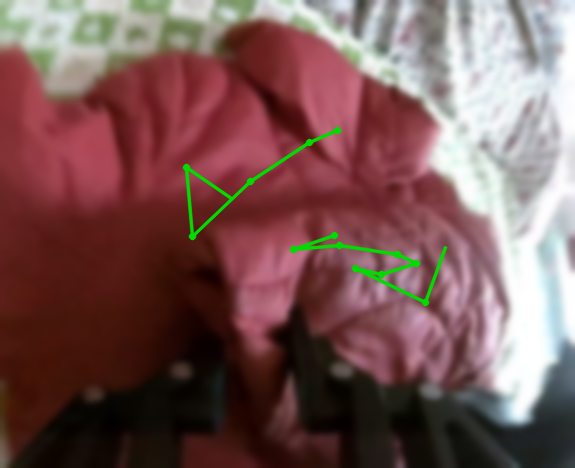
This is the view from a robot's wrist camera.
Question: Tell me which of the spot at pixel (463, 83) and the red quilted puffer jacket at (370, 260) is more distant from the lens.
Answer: The spot at pixel (463, 83).

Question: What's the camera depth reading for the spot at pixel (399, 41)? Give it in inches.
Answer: ~12.8 inches.

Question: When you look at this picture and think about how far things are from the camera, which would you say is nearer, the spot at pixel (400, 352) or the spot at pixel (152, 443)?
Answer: The spot at pixel (152, 443).

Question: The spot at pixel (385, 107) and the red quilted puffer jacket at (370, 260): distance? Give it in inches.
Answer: ~7.7 inches.

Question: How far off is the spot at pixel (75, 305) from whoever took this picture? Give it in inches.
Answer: ~3.7 inches.

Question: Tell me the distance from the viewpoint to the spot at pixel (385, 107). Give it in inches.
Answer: ~10.8 inches.

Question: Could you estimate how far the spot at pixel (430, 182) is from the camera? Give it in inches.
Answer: ~12.7 inches.

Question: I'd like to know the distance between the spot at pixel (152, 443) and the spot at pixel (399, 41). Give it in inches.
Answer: ~18.2 inches.

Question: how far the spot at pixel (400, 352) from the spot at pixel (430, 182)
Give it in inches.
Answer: ~9.0 inches.

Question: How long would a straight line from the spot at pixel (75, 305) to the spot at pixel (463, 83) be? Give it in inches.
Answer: ~23.2 inches.

